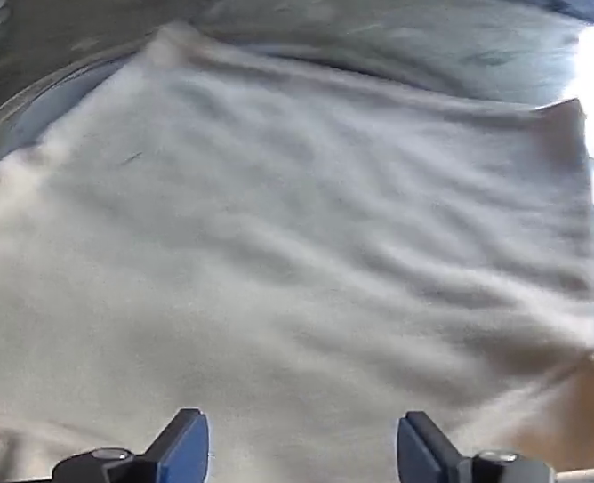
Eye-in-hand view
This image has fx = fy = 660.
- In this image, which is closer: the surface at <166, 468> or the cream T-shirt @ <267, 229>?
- The surface at <166, 468>
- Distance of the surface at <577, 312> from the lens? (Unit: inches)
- 9.1 inches
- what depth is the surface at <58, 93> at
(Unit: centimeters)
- 38.2 centimeters
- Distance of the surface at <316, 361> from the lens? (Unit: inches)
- 8.3 inches
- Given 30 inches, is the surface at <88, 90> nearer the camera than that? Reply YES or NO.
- YES
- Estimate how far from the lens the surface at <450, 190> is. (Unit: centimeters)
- 30.4 centimeters
